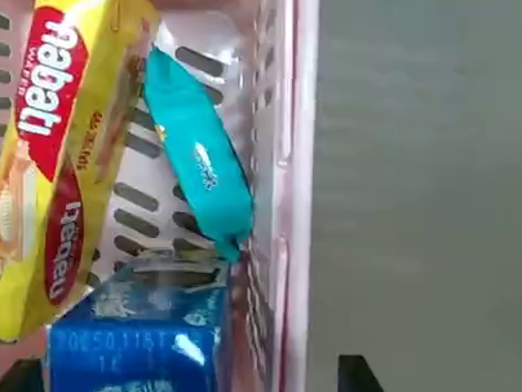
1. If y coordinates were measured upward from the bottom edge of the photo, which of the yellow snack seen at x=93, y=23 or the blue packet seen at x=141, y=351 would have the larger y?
the yellow snack
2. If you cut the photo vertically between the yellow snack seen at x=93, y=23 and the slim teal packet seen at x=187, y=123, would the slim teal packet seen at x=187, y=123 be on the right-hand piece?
yes
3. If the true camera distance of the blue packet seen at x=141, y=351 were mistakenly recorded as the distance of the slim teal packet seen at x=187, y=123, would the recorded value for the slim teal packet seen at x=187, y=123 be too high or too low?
too low
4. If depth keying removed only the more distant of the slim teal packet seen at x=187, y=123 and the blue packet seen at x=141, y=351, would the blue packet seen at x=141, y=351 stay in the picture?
yes
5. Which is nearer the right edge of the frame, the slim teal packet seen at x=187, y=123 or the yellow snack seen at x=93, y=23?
the slim teal packet
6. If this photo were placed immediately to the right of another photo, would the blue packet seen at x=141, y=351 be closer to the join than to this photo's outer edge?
yes
